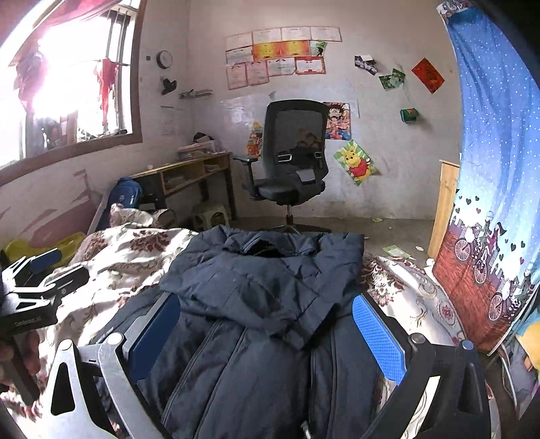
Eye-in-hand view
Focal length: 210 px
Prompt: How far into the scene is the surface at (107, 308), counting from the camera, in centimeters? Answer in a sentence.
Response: From the lens, the surface at (107, 308) is about 36.1 centimeters away.

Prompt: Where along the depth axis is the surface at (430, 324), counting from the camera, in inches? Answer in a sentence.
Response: Relative to the camera, the surface at (430, 324) sits at a depth of 9.9 inches.

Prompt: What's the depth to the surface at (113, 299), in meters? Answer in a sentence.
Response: The distance between the lens and the surface at (113, 299) is 0.384 meters.

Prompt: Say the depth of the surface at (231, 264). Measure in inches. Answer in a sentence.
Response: Along the camera's viewing axis, the surface at (231, 264) is 16.1 inches out.

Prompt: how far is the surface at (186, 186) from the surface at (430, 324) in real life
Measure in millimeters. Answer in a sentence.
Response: Taking depth into account, the surface at (430, 324) and the surface at (186, 186) are 1372 millimeters apart.

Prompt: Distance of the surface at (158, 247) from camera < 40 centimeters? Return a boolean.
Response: False

